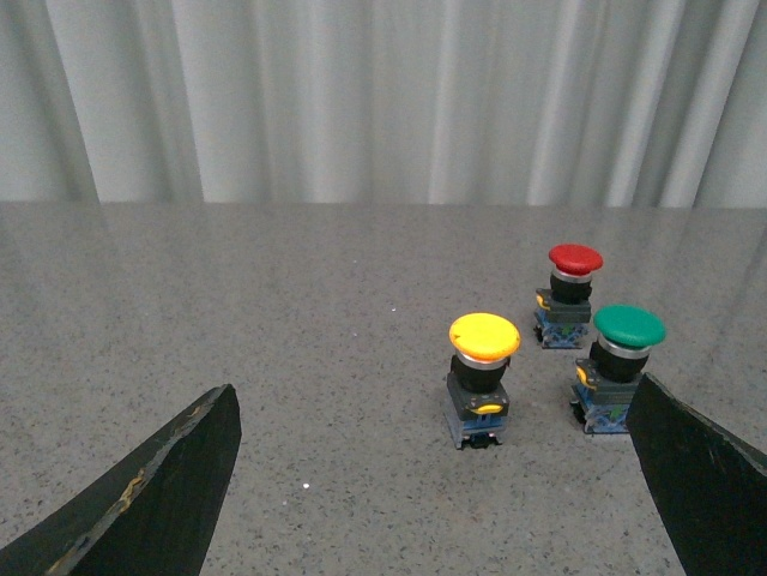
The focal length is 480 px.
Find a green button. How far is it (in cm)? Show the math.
Pixel: (629, 327)
Endpoints: (596, 326), (664, 326)
Size in the image = 664 - 596 = 68 px
True size ≈ 3.8 cm
Depth = focal length * true size / size in the image = 480 * 3.8 / 68 = 26.8 cm
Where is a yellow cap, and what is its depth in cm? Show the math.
Pixel: (485, 336)
Endpoints: (450, 337), (519, 337)
Size in the image = 519 - 450 = 69 px
True size ≈ 3.8 cm
Depth = focal length * true size / size in the image = 480 * 3.8 / 69 = 26.4 cm
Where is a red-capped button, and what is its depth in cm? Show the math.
Pixel: (573, 258)
Endpoints: (550, 259), (602, 259)
Size in the image = 602 - 550 = 52 px
True size ≈ 3.6 cm
Depth = focal length * true size / size in the image = 480 * 3.6 / 52 = 33.2 cm
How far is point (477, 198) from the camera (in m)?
0.69
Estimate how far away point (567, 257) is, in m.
0.35
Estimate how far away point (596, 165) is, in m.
0.67
